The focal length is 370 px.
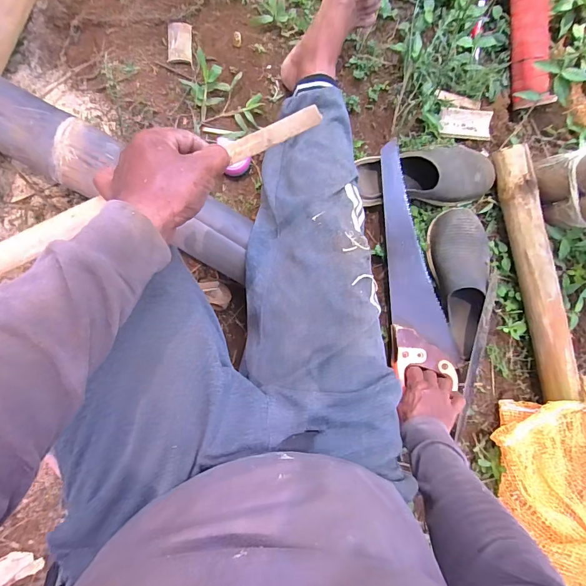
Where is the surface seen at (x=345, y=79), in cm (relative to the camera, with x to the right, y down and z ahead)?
(10.0, -41.0, 71.8)

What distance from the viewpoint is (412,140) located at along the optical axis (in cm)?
68.3

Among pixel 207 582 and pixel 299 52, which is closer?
pixel 207 582

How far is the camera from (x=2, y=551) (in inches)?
23.69

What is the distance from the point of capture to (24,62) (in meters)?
0.661

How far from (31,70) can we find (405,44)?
2.194 ft

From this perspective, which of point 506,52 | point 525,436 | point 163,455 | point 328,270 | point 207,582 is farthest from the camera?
point 506,52

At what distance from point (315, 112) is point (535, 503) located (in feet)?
2.293

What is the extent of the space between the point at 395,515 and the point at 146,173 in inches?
14.51

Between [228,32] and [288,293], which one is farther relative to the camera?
[228,32]

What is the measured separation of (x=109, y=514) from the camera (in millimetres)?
333

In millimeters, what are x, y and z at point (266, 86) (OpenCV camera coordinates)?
(-50, -389, 705)

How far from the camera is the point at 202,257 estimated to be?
576 millimetres

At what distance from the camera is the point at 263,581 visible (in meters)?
0.210

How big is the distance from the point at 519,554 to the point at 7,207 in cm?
84.8

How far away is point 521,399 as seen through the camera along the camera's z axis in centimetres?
69.8

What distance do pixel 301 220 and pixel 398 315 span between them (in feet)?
0.838

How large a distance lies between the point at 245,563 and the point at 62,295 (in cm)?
19.6

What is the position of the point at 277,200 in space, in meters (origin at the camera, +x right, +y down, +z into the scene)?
(-0.024, -0.143, 0.579)

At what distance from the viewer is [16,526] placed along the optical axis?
609 mm

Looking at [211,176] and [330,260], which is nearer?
[211,176]

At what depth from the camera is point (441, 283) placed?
25.60 inches

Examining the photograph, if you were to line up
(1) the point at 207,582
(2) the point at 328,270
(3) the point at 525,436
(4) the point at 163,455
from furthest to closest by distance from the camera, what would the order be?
(3) the point at 525,436 > (2) the point at 328,270 > (4) the point at 163,455 > (1) the point at 207,582
